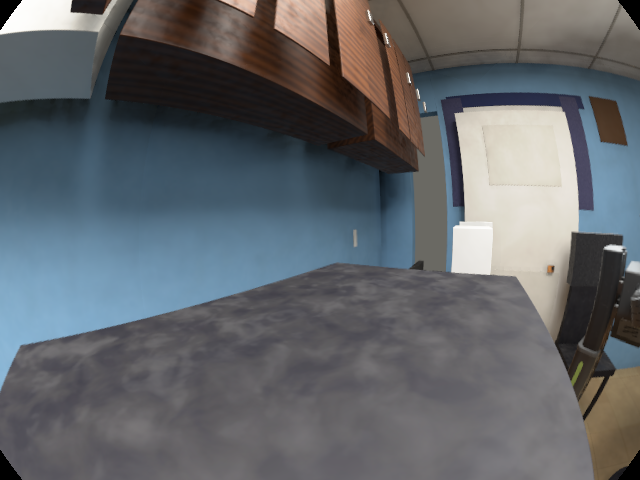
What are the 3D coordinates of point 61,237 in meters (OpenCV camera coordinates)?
(-0.710, -0.007, 0.343)

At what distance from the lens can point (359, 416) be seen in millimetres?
96

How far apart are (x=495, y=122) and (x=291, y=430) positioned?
1935 mm

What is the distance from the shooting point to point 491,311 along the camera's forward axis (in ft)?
0.64

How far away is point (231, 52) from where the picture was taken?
331mm

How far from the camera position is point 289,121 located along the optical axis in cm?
67.1

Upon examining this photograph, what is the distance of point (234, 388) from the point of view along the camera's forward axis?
0.388 feet

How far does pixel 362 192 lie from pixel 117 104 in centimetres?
158.2

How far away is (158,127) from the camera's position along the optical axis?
1.847 feet

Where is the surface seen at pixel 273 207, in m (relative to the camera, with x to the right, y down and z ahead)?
(-0.207, -0.144, 1.003)

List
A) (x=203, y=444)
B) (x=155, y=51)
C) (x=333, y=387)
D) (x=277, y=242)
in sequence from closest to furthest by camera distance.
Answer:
1. (x=203, y=444)
2. (x=333, y=387)
3. (x=155, y=51)
4. (x=277, y=242)

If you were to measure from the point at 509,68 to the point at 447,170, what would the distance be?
116.0cm

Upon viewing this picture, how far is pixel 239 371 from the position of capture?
13.7cm

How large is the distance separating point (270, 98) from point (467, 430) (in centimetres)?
66.5

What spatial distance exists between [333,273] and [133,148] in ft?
2.29

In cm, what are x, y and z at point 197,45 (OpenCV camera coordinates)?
(-22.4, -35.6, 27.1)

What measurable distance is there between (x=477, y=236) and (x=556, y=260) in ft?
3.42

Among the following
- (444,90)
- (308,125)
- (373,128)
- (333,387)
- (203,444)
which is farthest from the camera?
(444,90)

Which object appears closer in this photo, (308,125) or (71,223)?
(71,223)

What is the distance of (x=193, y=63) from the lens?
0.998 feet

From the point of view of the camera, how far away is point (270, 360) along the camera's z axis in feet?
0.50

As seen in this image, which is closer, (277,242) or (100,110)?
(100,110)

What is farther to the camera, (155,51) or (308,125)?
(308,125)
